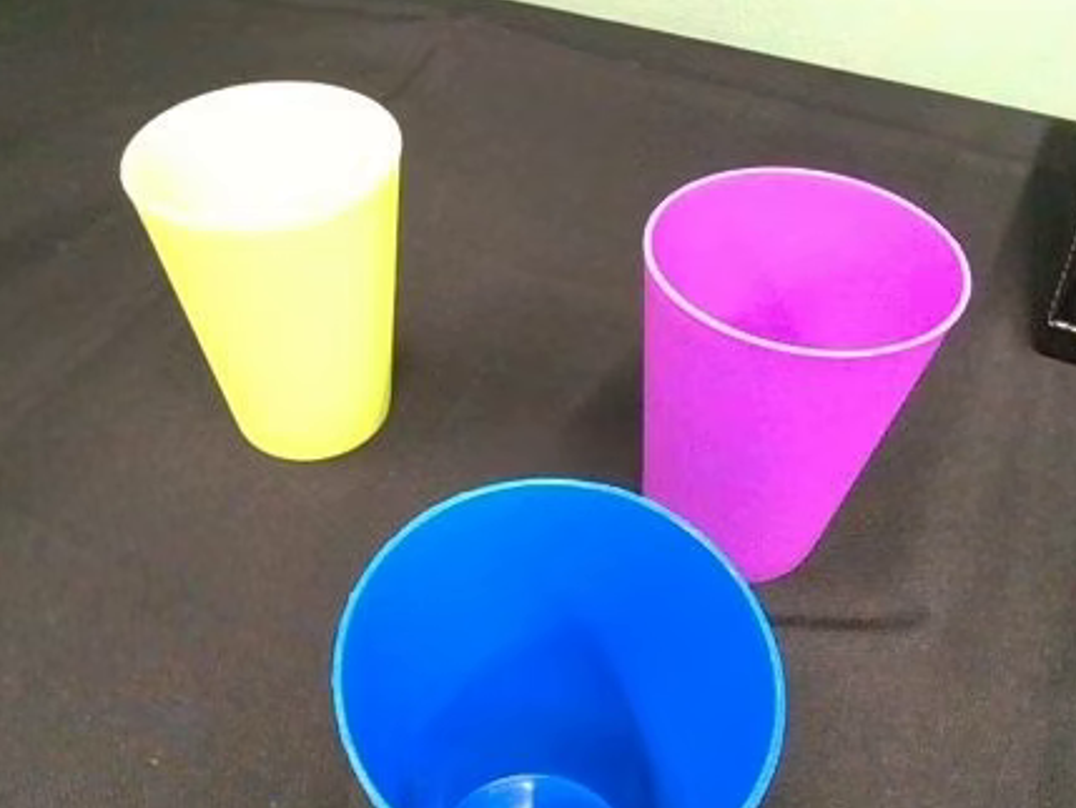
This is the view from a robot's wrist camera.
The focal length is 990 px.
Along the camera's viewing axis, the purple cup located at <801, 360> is 17.6 centimeters out.
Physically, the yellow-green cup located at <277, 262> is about 9.3 centimeters in length.
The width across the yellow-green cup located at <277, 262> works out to 5.7 centimeters.
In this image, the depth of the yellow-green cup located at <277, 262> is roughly 21.2 centimeters.
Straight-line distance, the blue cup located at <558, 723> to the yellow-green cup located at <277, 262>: 11.2 centimeters.
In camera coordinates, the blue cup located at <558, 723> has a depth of 18.4 centimeters.
